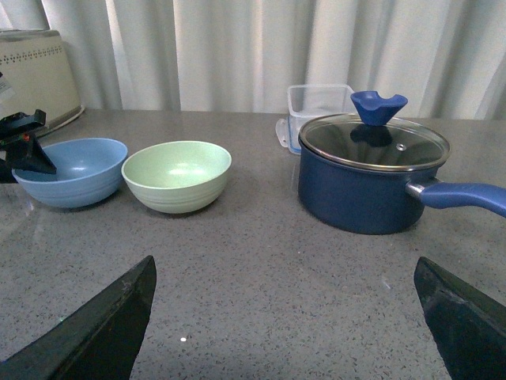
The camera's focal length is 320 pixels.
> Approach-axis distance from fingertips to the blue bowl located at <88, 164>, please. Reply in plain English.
The remaining forward travel before the fingers are even with the blue bowl located at <88, 164> is 0.346 m.
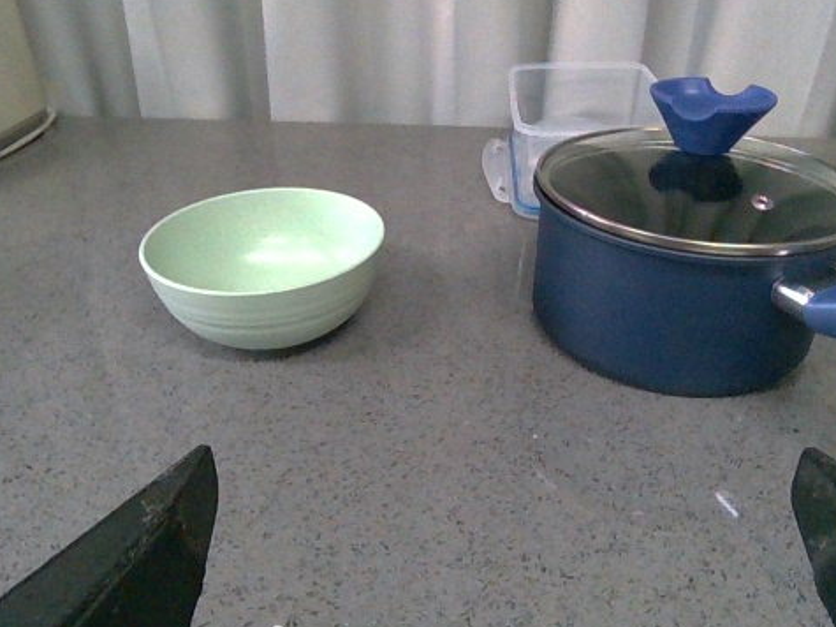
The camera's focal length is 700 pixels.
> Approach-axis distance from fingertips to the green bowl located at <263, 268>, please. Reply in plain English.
The remaining forward travel before the fingers are even with the green bowl located at <263, 268> is 0.328 m.
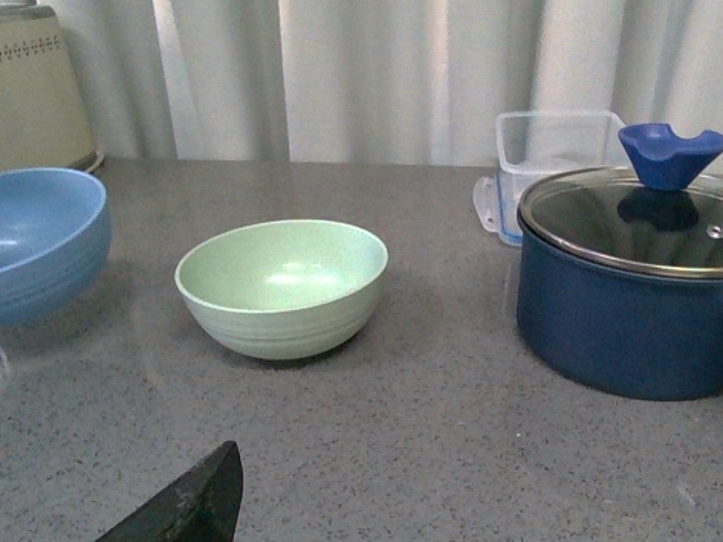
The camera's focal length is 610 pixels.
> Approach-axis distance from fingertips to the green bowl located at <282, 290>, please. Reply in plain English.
The remaining forward travel before the fingers are even with the green bowl located at <282, 290> is 0.325 m.
